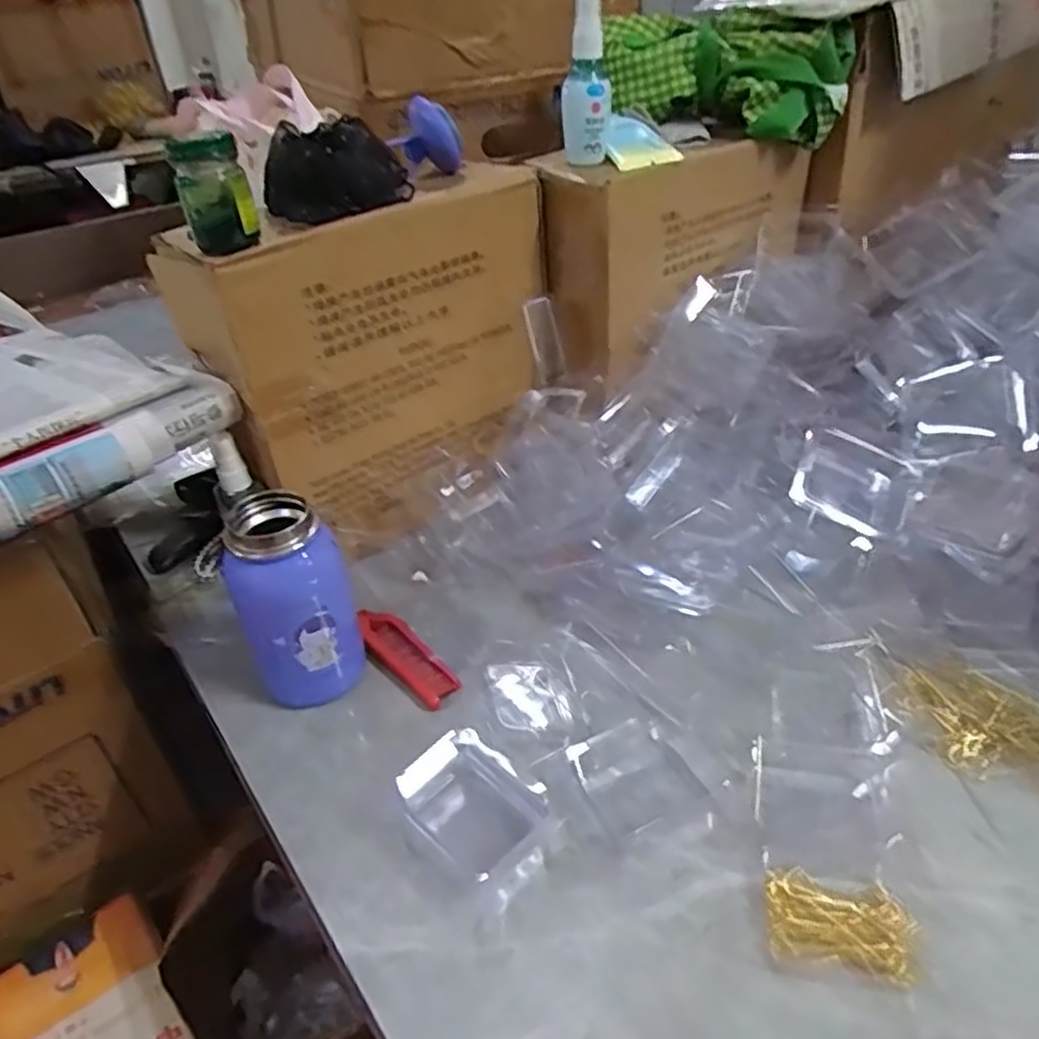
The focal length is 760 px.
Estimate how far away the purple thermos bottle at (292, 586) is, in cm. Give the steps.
Edge pixels: (250, 490), (330, 702)
Real size across the view ≈ 15.1 cm
Apparent size = √((330 − 250)² + (702 − 490)²) = 227 px
Distance = focal length × real size ÷ apparent size = 760 × 15.1 ÷ 227 = 50.6 cm
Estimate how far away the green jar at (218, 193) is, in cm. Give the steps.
Edge pixels: (195, 135), (234, 253)
Real size across the view ≈ 7.9 cm
Apparent size = √((234 − 195)² + (253 − 135)²) = 124 px
Distance = focal length × real size ÷ apparent size = 760 × 7.9 ÷ 124 = 48.4 cm
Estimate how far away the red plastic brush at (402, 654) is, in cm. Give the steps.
Edge pixels: (359, 610), (446, 697)
Real size across the view ≈ 9.0 cm
Apparent size = √((446 − 359)² + (697 − 610)²) = 123 px
Distance = focal length × real size ÷ apparent size = 760 × 9.0 ÷ 123 = 55.6 cm
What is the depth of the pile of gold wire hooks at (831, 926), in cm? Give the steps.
Edge pixels: (764, 909), (917, 940)
Real size across the view ≈ 7.9 cm
Apparent size = √((917 − 764)² + (940 − 909)²) = 156 px
Distance = focal length × real size ÷ apparent size = 760 × 7.9 ÷ 156 = 38.5 cm
